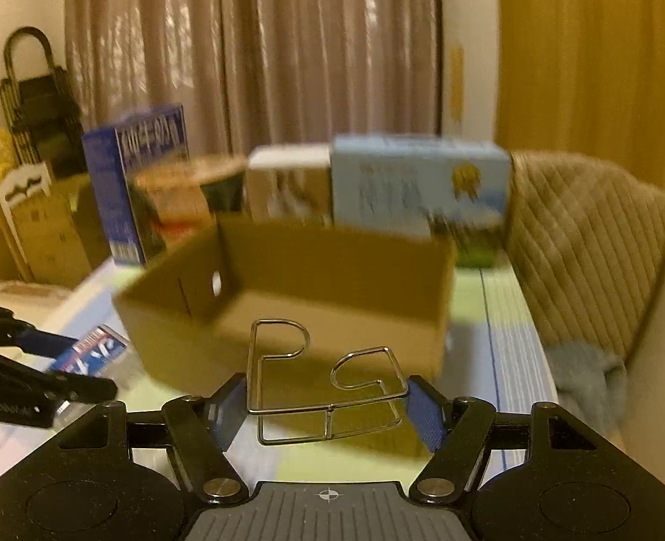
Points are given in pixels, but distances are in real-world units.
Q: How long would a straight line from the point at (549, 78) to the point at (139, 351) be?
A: 30.6 in
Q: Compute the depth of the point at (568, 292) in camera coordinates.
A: 25.2 in
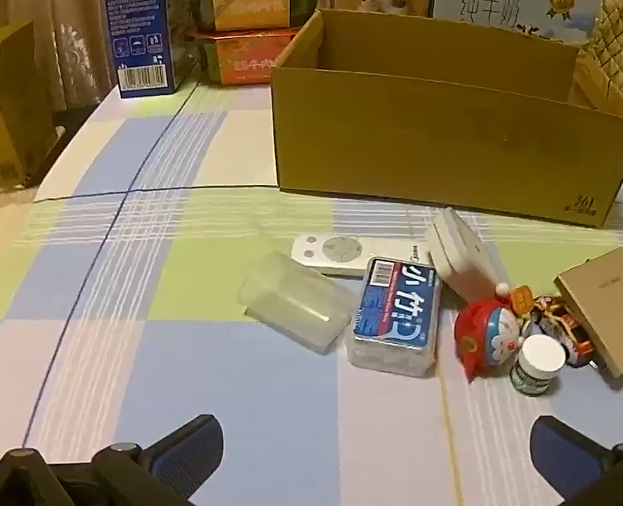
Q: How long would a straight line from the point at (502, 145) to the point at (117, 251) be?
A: 14.0 in
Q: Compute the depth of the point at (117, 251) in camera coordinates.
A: 16.0 in
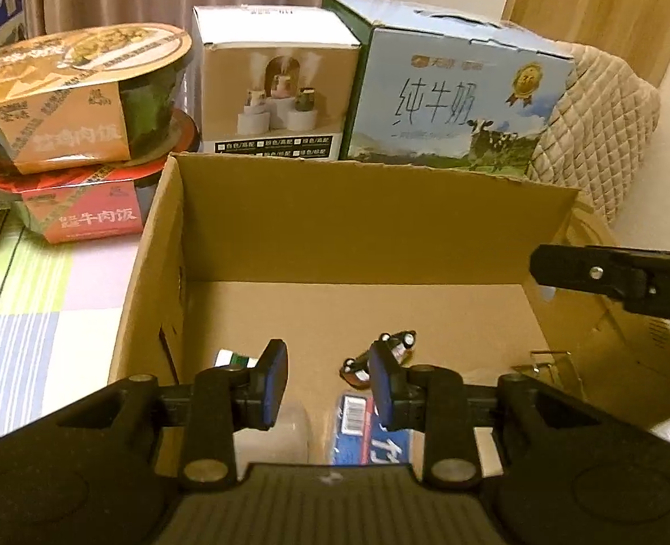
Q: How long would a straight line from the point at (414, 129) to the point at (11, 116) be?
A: 13.9 in
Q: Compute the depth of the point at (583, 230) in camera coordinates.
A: 12.2 in
